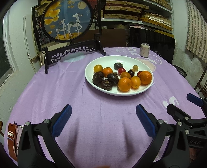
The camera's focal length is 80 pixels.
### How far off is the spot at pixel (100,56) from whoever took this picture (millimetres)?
Somewhere near 473 mm.

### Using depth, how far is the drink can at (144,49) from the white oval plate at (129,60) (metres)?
Close to 0.186 m.

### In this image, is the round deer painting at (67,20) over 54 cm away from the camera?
No

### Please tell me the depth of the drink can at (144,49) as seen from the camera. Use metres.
About 0.431 m.

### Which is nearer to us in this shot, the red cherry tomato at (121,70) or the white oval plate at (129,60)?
The red cherry tomato, I think.

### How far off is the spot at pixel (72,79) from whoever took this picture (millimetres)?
Close to 296 mm.

